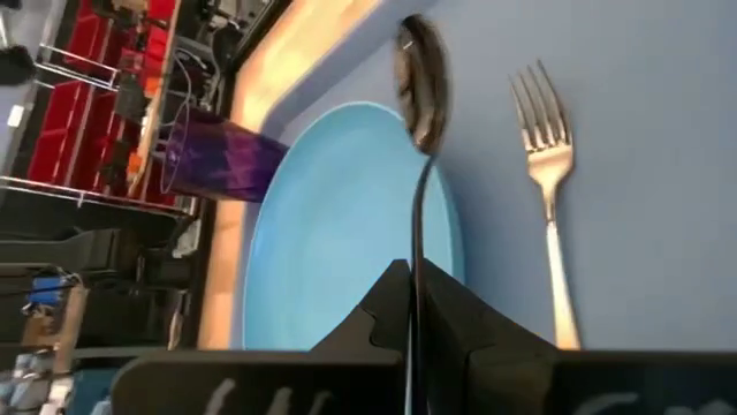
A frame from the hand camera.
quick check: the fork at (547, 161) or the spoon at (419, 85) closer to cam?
the spoon

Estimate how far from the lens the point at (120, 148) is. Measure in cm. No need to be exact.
349 cm

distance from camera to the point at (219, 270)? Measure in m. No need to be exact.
0.54 m

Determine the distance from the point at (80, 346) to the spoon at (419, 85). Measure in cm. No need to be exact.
288 cm

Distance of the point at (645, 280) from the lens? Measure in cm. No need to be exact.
14 cm

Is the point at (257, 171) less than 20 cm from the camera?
no

